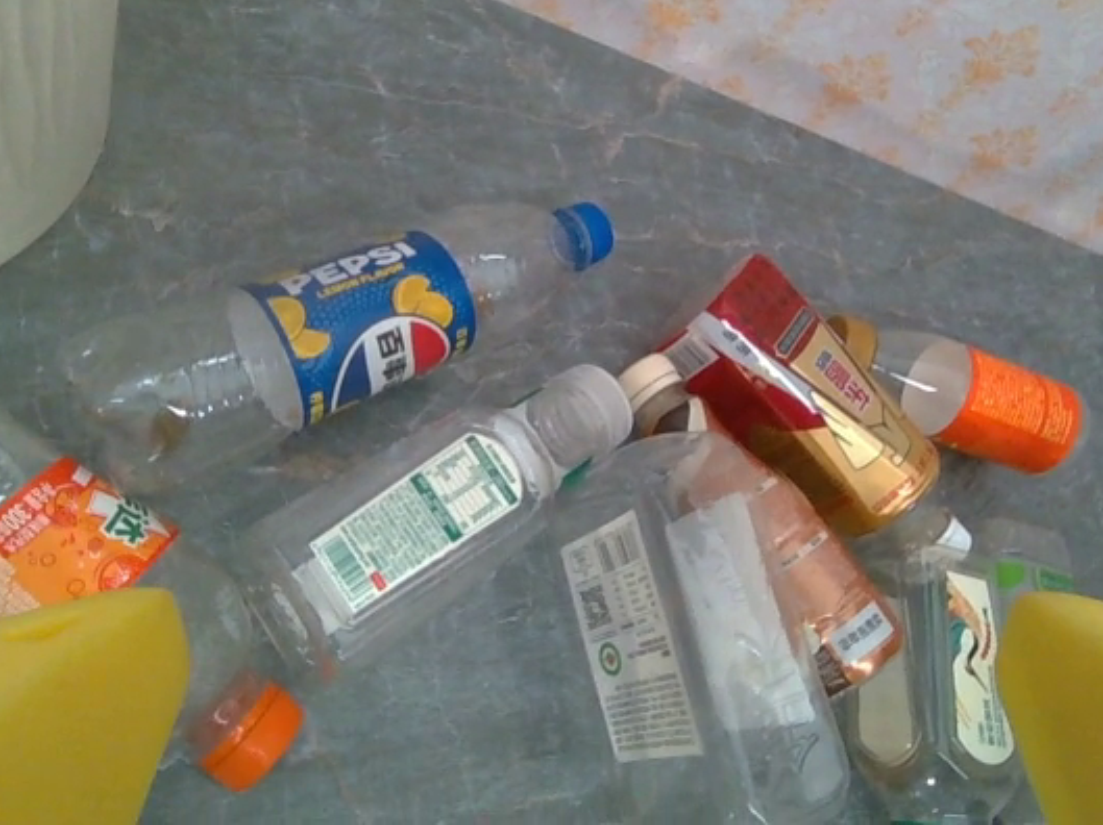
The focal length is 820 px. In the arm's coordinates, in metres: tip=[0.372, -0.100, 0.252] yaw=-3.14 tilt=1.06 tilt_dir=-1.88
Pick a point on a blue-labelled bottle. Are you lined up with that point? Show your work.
Blue-labelled bottle: pixel (188, 388)
Where the gripper would land if lowered straight down: (282, 738)
Error right in the image: about -0.051 m
Error up in the image: about 0.101 m
Image right, in the arm's axes = (cos(yaw), sin(yaw)) = (cos(-3.14), sin(-3.14)) = (-1.000, -0.002)
Image up, in the arm's axes = (-sin(yaw), cos(yaw)) = (0.002, -1.000)
Move = error right * image right + error up * image up = -0.051 * (-1.000, -0.002) + 0.101 * (0.002, -1.000) = (0.051, -0.101) m
Goal = tip + move = (0.372, -0.100) + (0.051, -0.101) = (0.423, -0.201) m
Distance to move = sqrt(0.051^2 + (-0.101)^2) = 0.113 m
Lined up (within 0.02 m)? 0.113 >= 0.02, so no
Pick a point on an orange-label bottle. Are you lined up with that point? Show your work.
Orange-label bottle: pixel (69, 538)
Where the gripper would land if lowered straight down: (282, 738)
Error right in the image: about -0.072 m
Error up in the image: about 0.048 m
Image right, in the arm's axes = (cos(yaw), sin(yaw)) = (cos(-3.14), sin(-3.14)) = (-1.000, -0.002)
Image up, in the arm's axes = (-sin(yaw), cos(yaw)) = (0.002, -1.000)
Move = error right * image right + error up * image up = -0.072 * (-1.000, -0.002) + 0.048 * (0.002, -1.000) = (0.072, -0.048) m
Goal = tip + move = (0.372, -0.100) + (0.072, -0.048) = (0.444, -0.148) m
Distance to move = sqrt(0.072^2 + (-0.048)^2) = 0.087 m
Lined up (within 0.02 m)? 0.087 >= 0.02, so no
